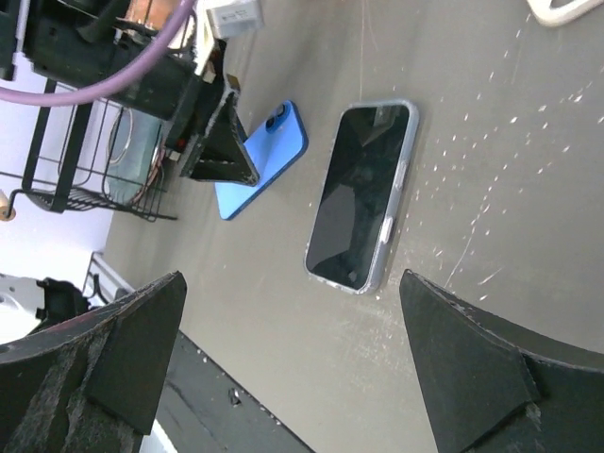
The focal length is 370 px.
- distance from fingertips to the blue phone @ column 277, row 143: 10.1 in
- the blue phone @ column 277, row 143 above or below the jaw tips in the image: above
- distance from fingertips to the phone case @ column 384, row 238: 5.4 in
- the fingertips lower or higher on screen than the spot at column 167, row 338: higher
